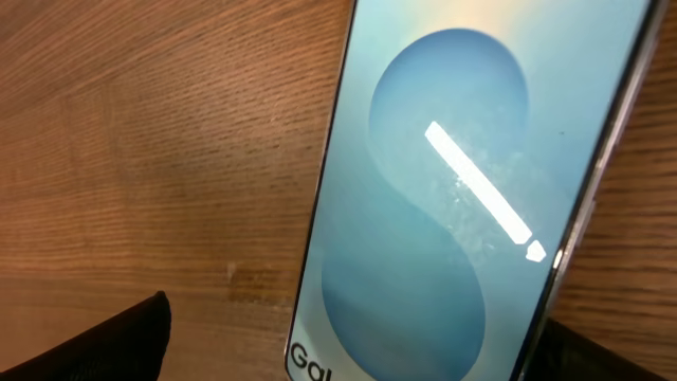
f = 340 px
1. What distance is the phone at (x=444, y=191) from the robot's fingertips (inches)? Roughly is fine.
2 in from the fingertips.
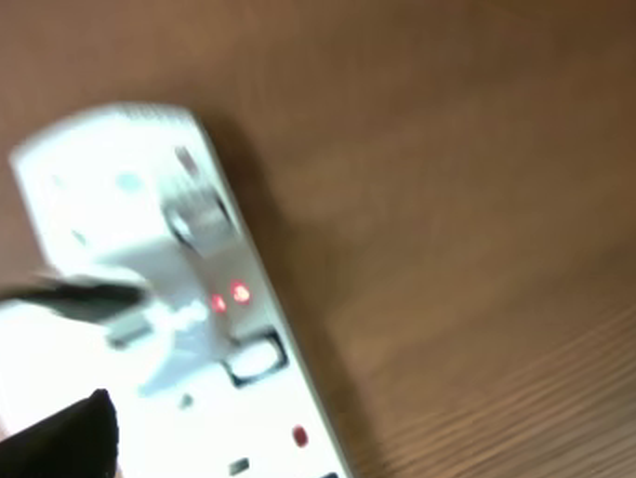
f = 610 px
2. What distance is the socket at (x=218, y=389) from the robot's fingertips (inches)? Roughly is fine.
5 in from the fingertips.
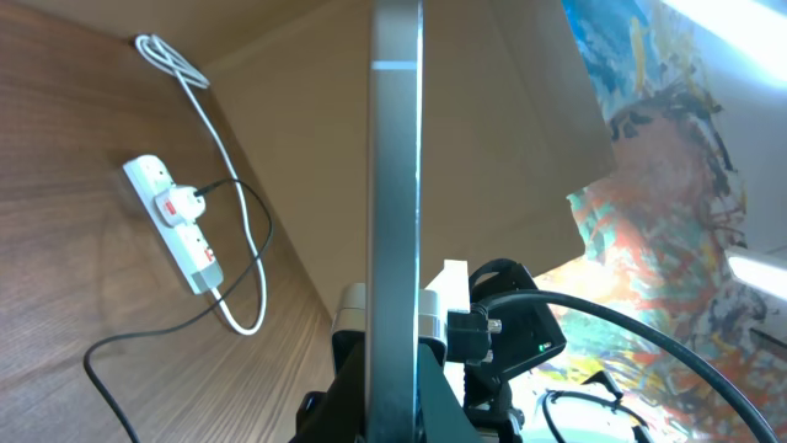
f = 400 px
3. What distance is the phone at (x=396, y=160) from the robot's fingertips (inches)? Roughly is fine.
2 in from the fingertips.
